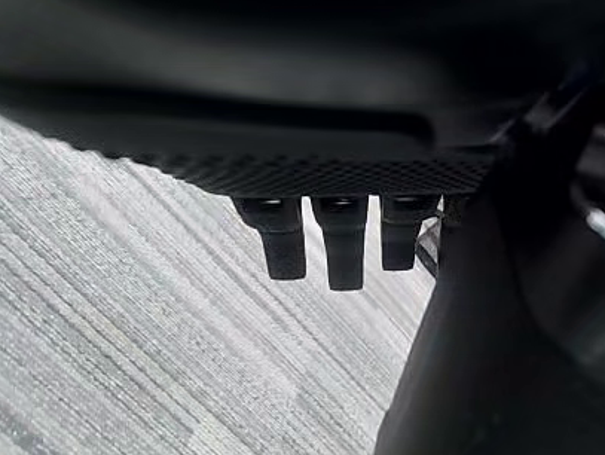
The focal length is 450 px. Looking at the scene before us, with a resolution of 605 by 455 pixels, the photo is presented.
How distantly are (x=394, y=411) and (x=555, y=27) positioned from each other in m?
0.059

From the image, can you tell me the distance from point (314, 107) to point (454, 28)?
0.063ft

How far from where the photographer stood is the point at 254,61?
5.2 cm

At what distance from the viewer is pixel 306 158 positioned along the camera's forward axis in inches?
2.87

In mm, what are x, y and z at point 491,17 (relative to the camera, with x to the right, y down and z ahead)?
(20, -22, 45)

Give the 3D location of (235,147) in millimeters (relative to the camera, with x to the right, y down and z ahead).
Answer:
(-9, -12, 70)

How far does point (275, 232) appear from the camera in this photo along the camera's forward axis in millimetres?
149

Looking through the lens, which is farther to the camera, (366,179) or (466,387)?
(366,179)

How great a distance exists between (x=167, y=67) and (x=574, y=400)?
6.0 cm

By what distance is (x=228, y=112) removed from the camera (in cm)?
5.9

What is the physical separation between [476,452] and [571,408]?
0.014 m

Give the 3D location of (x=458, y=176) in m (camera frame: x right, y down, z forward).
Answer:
(0.027, -0.009, 0.075)

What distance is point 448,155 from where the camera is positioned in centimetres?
6.7

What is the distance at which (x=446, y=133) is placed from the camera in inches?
2.35

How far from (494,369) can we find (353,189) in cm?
4.8

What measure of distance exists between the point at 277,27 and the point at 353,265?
0.419 ft

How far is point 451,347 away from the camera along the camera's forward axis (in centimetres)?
6.0

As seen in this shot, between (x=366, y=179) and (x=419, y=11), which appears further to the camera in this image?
(x=366, y=179)

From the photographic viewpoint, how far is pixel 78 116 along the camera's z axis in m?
0.062

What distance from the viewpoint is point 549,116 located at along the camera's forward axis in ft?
0.183

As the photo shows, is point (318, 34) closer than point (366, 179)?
Yes
